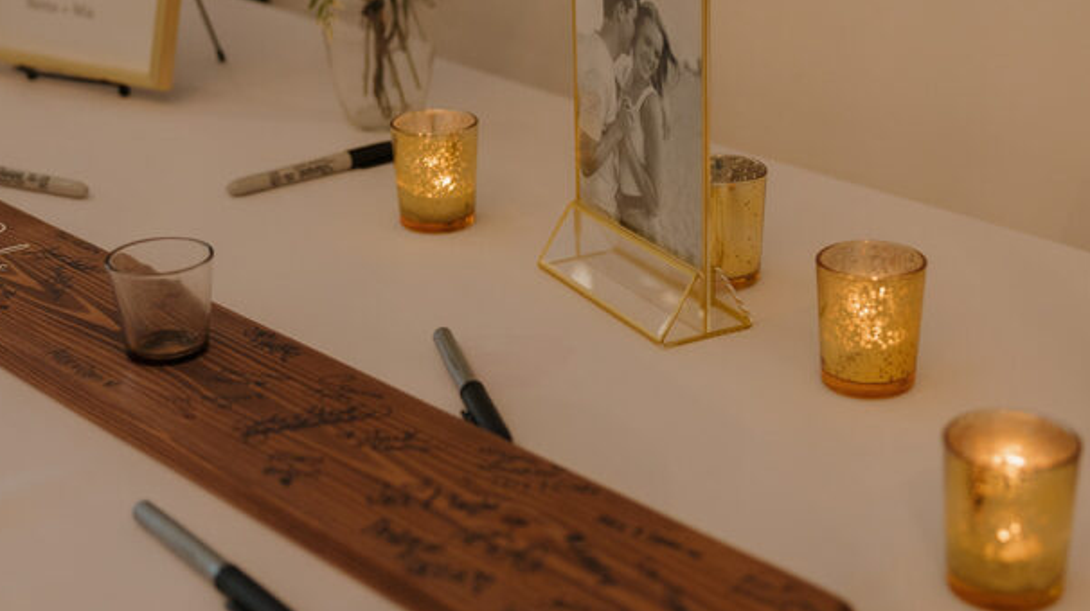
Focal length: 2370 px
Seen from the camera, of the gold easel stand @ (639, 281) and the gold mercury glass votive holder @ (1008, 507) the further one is the gold easel stand.
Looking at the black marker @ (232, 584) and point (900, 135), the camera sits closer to the black marker @ (232, 584).
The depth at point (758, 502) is 94.7 centimetres.
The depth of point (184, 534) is 92.3 centimetres.
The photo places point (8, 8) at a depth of 144.2 centimetres.
